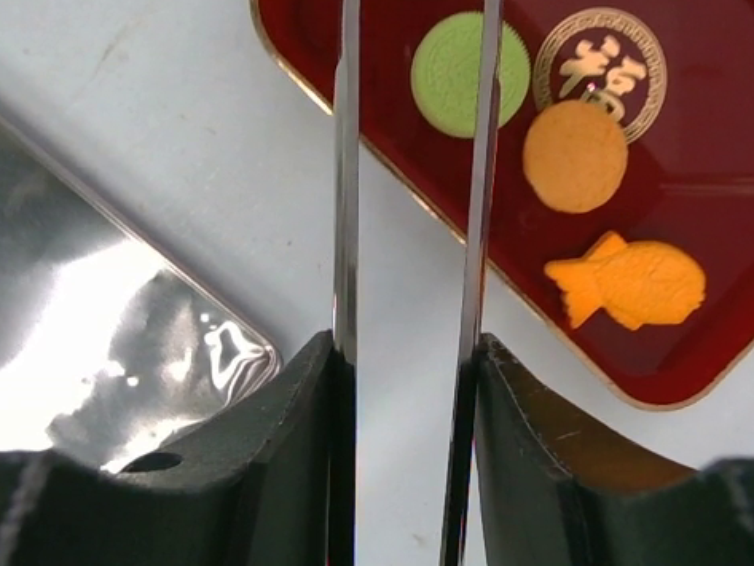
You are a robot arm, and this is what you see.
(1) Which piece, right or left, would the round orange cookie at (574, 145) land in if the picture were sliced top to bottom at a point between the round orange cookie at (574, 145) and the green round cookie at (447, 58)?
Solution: right
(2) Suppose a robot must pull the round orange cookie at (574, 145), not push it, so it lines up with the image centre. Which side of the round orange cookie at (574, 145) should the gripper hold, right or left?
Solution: left
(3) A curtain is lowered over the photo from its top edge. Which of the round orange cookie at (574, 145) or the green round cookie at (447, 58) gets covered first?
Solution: the green round cookie
